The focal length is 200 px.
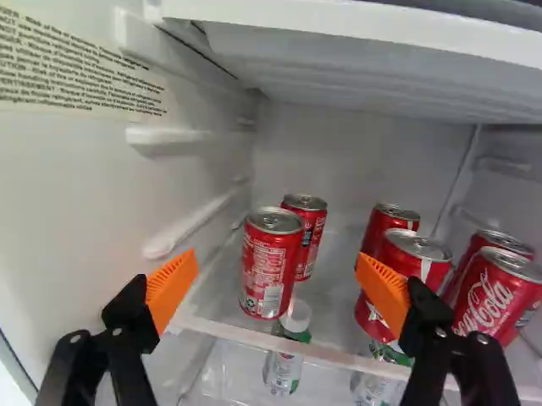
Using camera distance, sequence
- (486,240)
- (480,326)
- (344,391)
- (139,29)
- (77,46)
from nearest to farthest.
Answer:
(77,46), (139,29), (480,326), (486,240), (344,391)

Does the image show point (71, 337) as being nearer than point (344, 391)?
Yes

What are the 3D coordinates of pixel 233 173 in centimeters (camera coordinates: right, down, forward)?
(-6.7, -5.6, 29.9)

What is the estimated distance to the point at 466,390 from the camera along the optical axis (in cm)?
9.3

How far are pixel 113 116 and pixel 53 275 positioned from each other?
8.7cm

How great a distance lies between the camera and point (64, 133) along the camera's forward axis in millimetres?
89

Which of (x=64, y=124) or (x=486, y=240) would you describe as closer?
(x=64, y=124)

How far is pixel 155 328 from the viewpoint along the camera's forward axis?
0.385 feet

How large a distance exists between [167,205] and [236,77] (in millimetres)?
171

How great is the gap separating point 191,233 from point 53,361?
132mm

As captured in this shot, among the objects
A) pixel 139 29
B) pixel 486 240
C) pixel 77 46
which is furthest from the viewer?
pixel 486 240

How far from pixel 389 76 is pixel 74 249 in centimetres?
22.1

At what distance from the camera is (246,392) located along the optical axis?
286mm

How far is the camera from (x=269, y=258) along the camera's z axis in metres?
0.18

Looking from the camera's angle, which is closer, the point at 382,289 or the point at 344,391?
the point at 382,289

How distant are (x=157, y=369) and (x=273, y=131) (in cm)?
36.6

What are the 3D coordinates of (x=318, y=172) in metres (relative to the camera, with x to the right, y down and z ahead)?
(0.075, -0.074, 0.381)

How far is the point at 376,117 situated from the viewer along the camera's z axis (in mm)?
338

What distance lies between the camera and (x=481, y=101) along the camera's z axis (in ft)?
0.55

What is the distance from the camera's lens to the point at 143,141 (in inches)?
5.14

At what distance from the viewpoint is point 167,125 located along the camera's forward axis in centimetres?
15.1

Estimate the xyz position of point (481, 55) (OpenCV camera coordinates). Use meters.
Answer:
(0.103, -0.079, 0.097)

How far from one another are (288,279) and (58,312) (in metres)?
0.15
